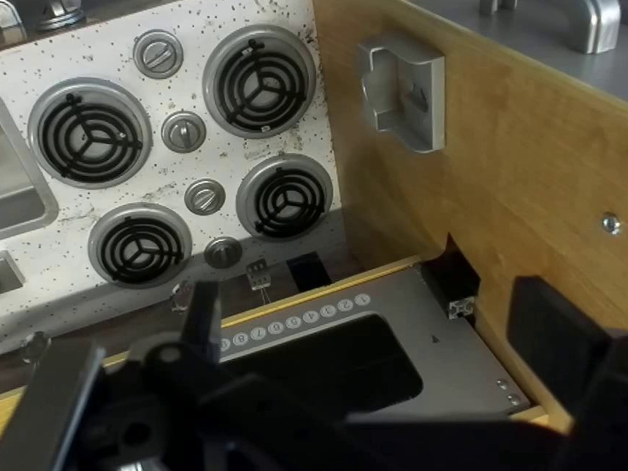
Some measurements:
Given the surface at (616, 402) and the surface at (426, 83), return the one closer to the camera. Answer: The surface at (616, 402)
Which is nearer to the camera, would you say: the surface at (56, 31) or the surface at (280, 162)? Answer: The surface at (56, 31)
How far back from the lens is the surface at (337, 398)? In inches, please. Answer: 17.4 in
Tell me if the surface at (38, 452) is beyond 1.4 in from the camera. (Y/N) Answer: Y
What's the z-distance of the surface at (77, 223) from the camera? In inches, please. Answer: 25.6 in
